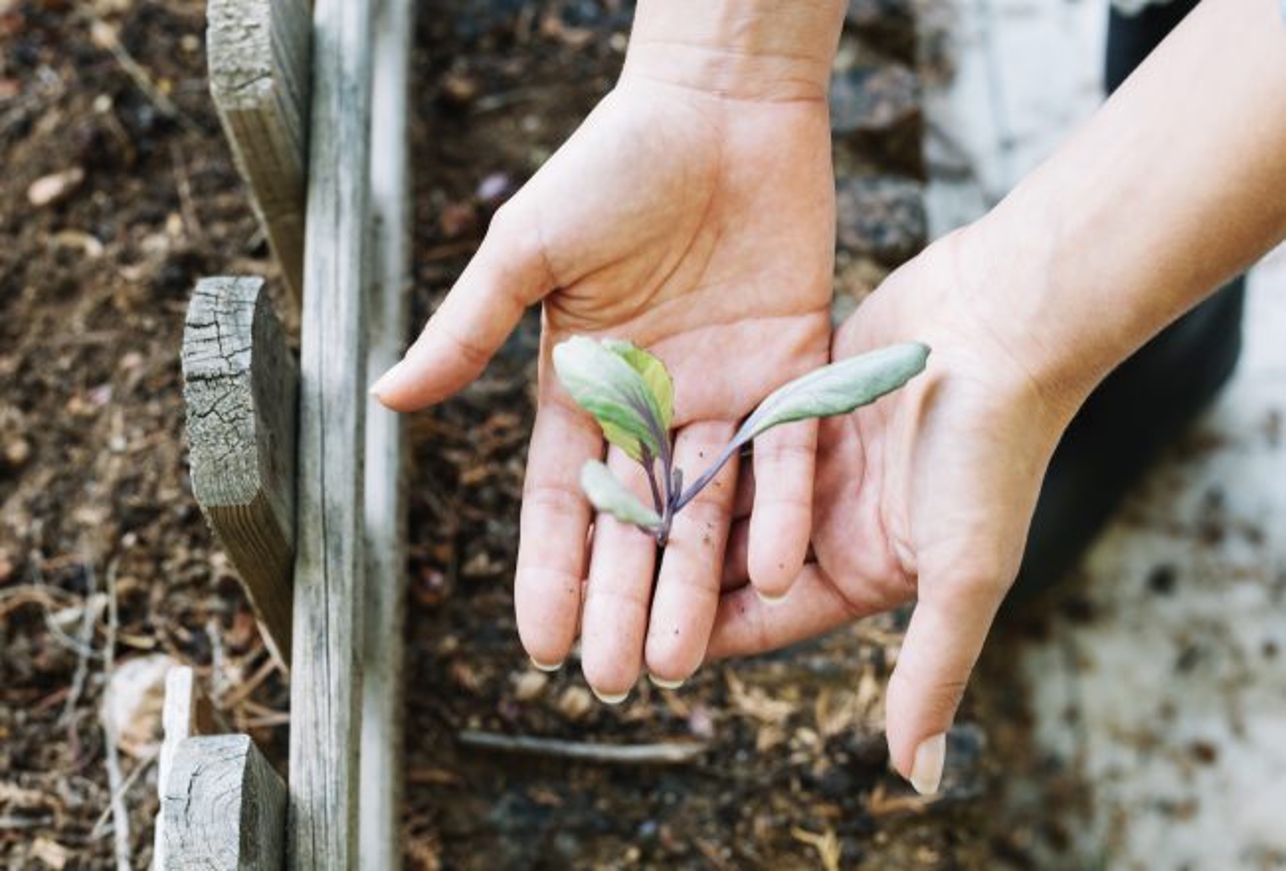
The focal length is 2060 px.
- I'm trying to tell which is farther from the camera, the seedling near column 649, row 416 or the twig near column 586, row 749.
- The twig
- How wide does the hand have to open to take the twig near column 586, row 749?
- Around 0.3 in
- Along the viewing direction, how far away is the weathered wooden plank near column 246, row 440?
- Around 24.9 in
- Sanity check: how long is the twig near column 586, row 749 really?
- Around 3.7 in
